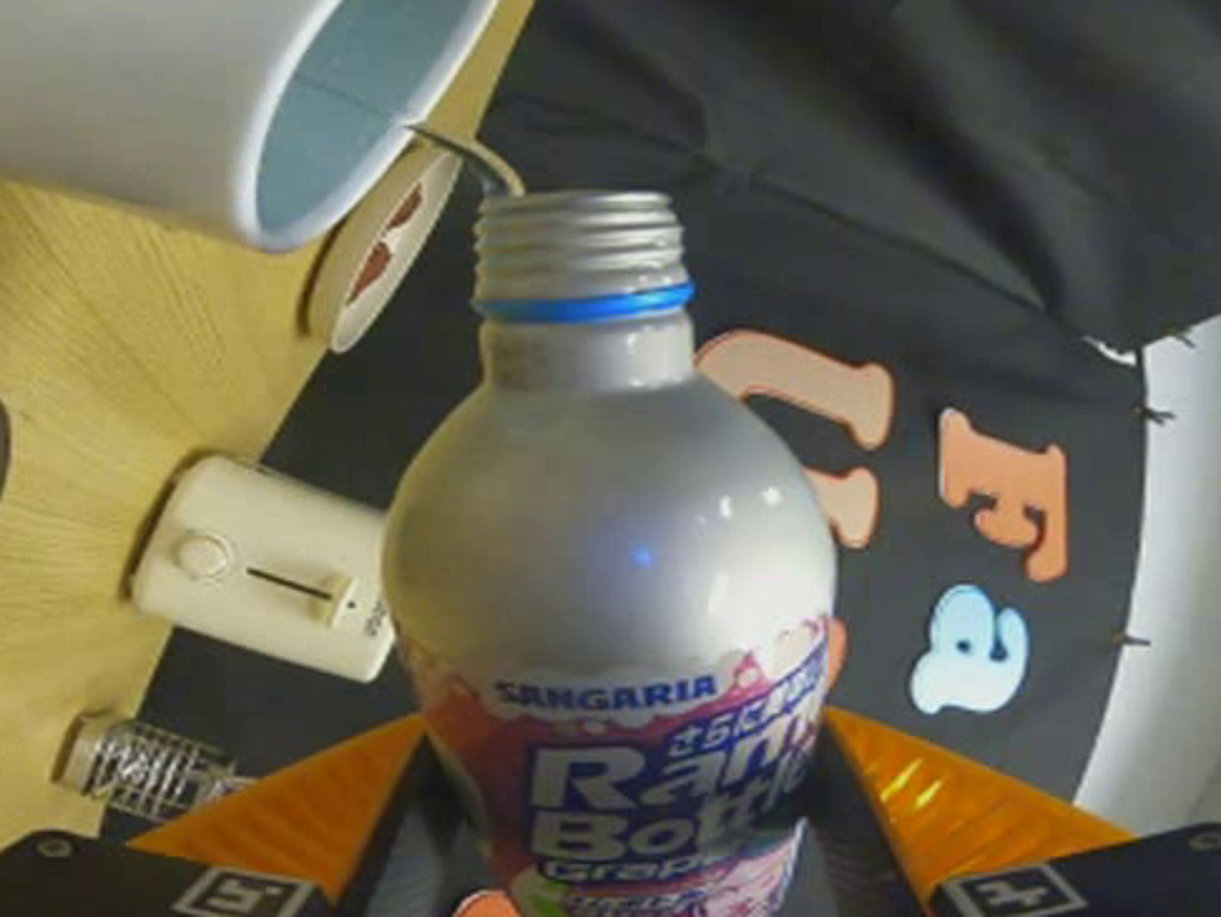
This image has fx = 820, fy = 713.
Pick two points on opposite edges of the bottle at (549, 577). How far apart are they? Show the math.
Real size ~ 5.8 cm
Opposite edges: (385, 577), (835, 577)
Size in pixels = 835 - 385 = 450 px
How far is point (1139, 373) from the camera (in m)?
1.169
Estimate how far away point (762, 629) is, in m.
0.096
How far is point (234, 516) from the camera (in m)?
0.463
